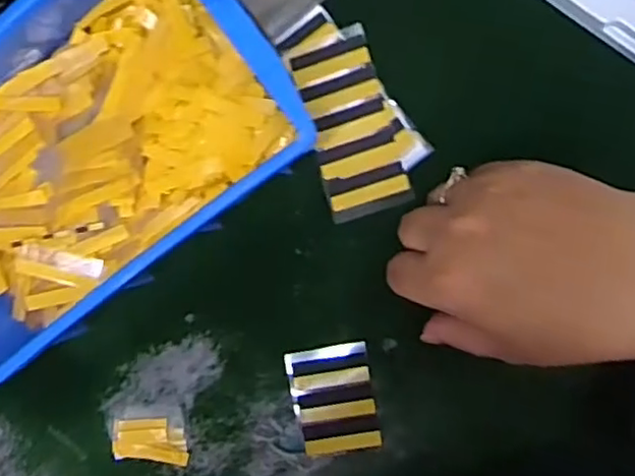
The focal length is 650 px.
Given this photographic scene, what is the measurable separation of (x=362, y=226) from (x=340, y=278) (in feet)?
0.10

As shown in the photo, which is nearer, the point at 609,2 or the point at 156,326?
the point at 609,2

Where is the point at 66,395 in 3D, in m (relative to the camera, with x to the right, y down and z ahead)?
(-0.140, 0.088, 0.366)

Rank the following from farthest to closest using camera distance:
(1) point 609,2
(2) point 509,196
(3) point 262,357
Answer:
(3) point 262,357 > (1) point 609,2 > (2) point 509,196

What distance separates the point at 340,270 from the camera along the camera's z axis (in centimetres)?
33.9

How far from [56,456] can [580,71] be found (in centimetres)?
35.9

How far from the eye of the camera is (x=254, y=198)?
0.34 m

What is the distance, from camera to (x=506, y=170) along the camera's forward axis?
263 millimetres

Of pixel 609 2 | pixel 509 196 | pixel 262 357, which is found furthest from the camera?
pixel 262 357

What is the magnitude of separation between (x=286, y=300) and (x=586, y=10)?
0.668ft

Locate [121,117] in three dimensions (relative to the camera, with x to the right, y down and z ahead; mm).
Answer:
(-96, -59, 322)

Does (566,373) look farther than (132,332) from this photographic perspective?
No

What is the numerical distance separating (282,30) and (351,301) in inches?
5.74

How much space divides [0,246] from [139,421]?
11.9 cm

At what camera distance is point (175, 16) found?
31.5cm

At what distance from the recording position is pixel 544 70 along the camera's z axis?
369 millimetres

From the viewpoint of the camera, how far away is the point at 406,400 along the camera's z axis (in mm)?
338

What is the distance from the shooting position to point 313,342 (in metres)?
0.34

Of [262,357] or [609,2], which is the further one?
[262,357]

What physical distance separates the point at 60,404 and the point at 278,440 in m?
0.13

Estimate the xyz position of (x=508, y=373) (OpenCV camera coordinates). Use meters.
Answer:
(0.094, 0.067, 0.322)

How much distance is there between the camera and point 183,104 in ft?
1.03

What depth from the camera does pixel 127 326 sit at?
0.36 meters
